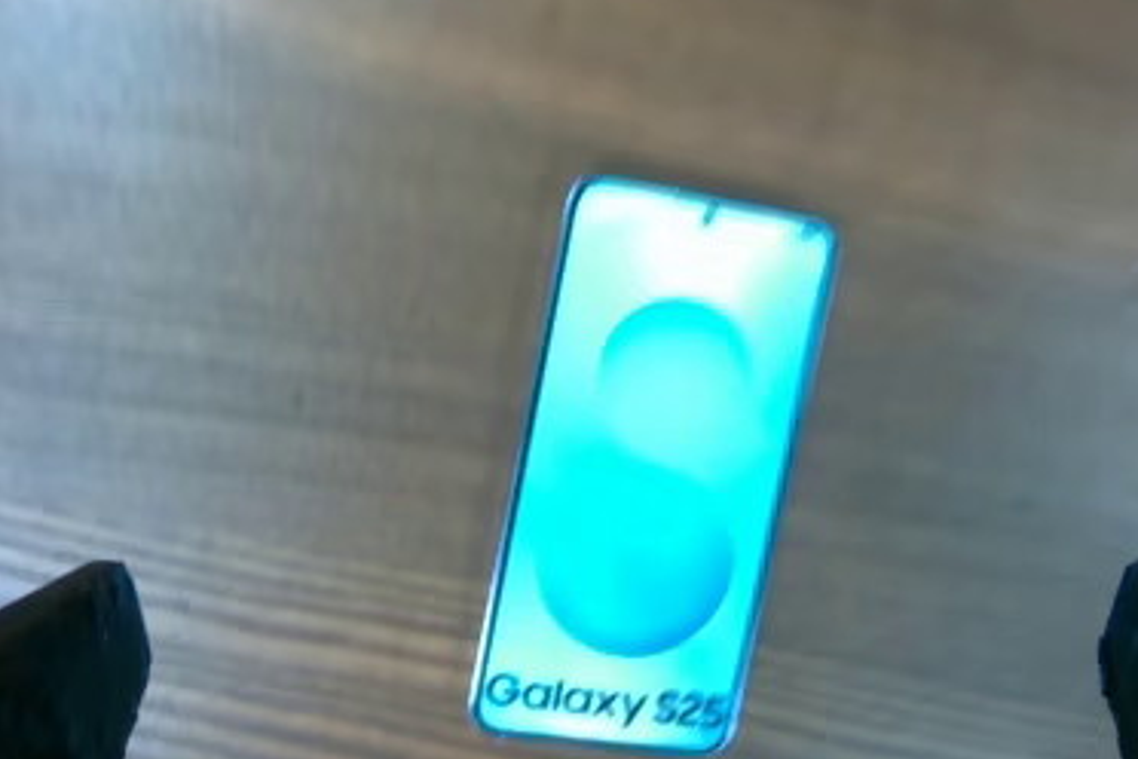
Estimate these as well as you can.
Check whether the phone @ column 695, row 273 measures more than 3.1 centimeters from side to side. yes
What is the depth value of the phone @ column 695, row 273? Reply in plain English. The phone @ column 695, row 273 sits 26.0 centimeters from the camera.
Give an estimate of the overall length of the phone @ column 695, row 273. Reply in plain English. The estimate for the length of the phone @ column 695, row 273 is 14.8 centimeters.
